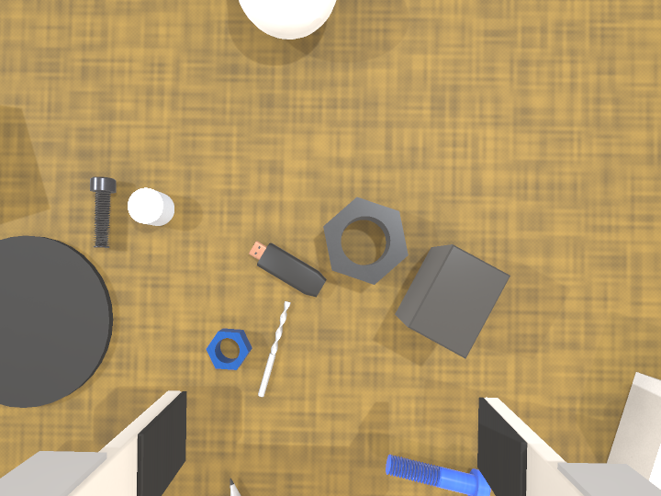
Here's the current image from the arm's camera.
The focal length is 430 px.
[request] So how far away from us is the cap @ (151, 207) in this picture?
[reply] 22.1 cm.
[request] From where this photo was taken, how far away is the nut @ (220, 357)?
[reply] 22.7 cm.
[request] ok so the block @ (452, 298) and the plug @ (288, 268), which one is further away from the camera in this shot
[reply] The plug.
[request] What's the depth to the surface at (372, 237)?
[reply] 23.4 cm.
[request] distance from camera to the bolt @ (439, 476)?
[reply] 21.8 cm.
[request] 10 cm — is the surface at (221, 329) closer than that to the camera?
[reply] No.
